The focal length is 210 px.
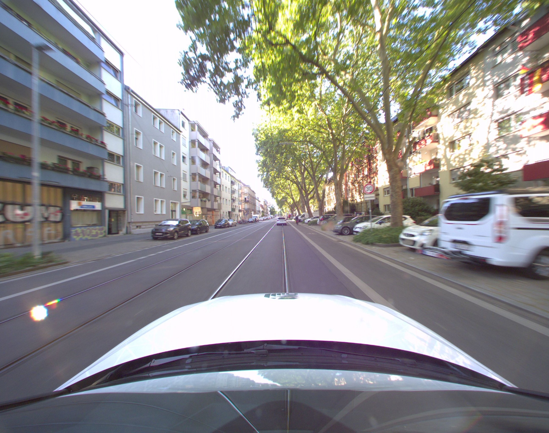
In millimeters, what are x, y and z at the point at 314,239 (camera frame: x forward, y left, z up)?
(13342, -2315, -1551)

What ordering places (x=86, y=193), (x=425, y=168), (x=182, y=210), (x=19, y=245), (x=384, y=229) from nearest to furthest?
(x=384, y=229) → (x=19, y=245) → (x=86, y=193) → (x=425, y=168) → (x=182, y=210)

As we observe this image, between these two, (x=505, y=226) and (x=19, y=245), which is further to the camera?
(x=19, y=245)

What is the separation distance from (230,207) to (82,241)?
4570 centimetres

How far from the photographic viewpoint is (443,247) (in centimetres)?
581

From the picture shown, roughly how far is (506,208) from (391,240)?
5.50 meters

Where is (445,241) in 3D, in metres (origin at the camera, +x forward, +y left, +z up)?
(5.99, -4.89, -0.75)

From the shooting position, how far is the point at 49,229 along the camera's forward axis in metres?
13.4

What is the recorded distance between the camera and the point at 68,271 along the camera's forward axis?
266 inches

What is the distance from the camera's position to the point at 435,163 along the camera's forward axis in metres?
21.8

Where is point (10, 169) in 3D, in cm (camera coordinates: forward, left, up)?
(1105, 1439, 246)

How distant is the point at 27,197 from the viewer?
12.3 m

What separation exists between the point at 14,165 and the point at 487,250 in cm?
2069

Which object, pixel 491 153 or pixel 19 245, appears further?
pixel 491 153

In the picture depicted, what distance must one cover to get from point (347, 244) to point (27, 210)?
61.4 ft

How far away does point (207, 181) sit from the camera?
39.2 m

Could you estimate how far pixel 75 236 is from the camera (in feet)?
49.1

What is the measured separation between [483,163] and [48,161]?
3091 centimetres

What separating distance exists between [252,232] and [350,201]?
122 feet

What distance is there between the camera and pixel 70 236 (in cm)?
1452

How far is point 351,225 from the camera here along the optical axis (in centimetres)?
1597

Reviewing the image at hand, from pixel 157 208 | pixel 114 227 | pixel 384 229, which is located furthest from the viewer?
pixel 157 208

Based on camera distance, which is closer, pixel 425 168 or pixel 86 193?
pixel 86 193
